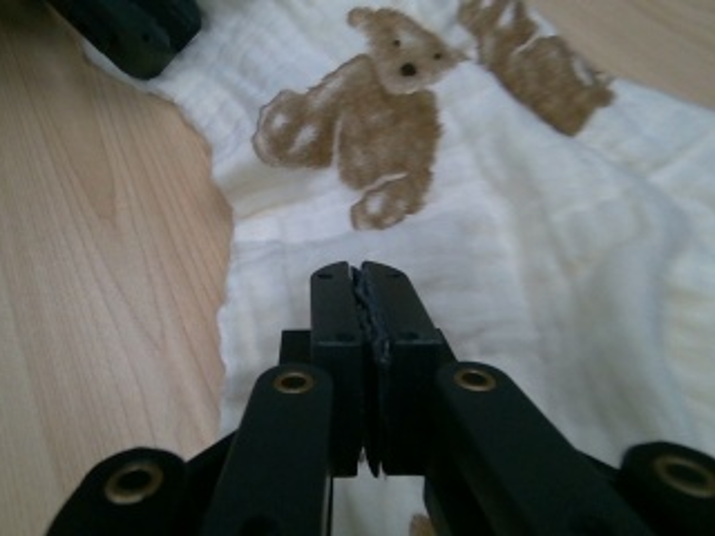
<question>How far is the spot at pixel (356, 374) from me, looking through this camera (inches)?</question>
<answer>3.0</answer>
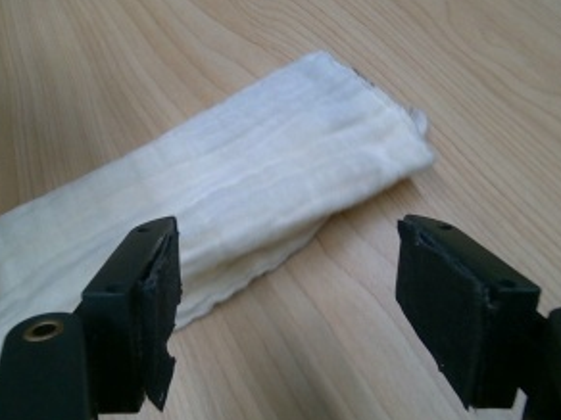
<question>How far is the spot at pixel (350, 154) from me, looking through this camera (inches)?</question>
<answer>6.3</answer>
